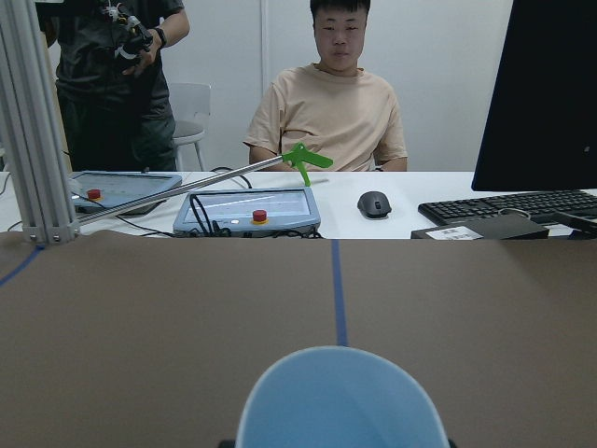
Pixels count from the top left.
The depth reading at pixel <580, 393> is 35 cm.
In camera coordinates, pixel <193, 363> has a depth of 39 cm.
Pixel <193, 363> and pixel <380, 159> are 127 cm apart.
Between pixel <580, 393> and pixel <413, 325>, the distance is 15 cm.
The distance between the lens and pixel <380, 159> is 155 cm.
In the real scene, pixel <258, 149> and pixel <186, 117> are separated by 72 cm, point to point.
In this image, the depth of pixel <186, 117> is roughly 201 cm.
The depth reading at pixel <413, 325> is 44 cm.
